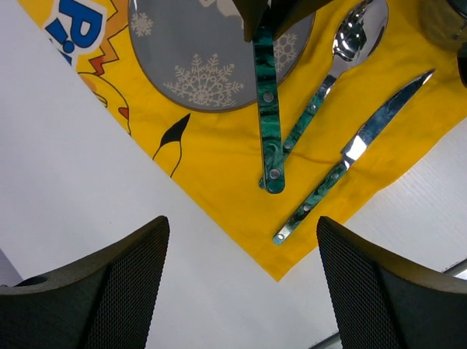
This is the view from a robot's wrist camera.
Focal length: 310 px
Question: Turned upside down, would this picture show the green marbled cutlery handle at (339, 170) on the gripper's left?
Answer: Yes

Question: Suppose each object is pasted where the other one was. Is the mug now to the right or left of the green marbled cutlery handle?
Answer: Left

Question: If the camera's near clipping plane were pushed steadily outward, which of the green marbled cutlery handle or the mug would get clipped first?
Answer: The mug

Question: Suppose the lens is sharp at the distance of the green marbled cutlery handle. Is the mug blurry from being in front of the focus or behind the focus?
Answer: In front of the focus

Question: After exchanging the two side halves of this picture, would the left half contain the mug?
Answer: Yes

